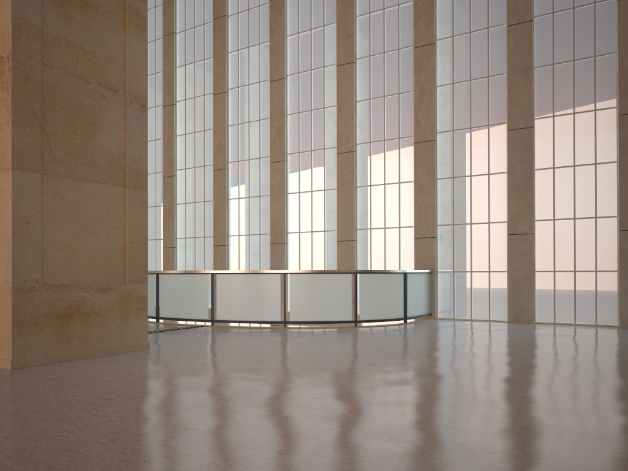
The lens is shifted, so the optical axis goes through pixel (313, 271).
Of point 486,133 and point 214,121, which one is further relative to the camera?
point 214,121

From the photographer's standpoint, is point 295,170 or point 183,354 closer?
point 183,354

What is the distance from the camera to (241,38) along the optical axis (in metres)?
24.5

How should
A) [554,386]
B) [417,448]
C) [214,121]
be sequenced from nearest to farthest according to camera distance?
[417,448], [554,386], [214,121]

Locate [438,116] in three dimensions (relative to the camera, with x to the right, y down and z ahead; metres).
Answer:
(4.51, -5.58, 19.62)

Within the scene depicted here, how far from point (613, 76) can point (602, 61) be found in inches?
24.7

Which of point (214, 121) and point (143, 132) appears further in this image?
point (214, 121)

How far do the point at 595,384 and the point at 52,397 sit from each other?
7782 mm

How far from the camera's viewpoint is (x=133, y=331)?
1174 cm

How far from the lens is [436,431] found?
5.74 m

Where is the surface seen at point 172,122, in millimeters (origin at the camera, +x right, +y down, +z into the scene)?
(-6919, -7250, 26563)

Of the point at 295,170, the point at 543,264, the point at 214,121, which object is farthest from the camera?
the point at 214,121

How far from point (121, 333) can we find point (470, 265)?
12243 millimetres

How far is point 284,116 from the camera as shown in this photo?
23.0 metres

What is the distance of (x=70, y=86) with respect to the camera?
10535 mm

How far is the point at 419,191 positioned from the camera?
781 inches

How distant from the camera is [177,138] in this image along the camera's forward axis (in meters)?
26.6

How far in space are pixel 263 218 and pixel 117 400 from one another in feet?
56.2

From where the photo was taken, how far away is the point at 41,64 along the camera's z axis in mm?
10031

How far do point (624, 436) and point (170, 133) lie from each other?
24.9 meters

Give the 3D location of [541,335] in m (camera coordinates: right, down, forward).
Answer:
(6.08, 1.71, 14.49)

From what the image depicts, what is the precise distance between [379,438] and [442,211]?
15.1 m

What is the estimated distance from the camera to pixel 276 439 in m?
5.48
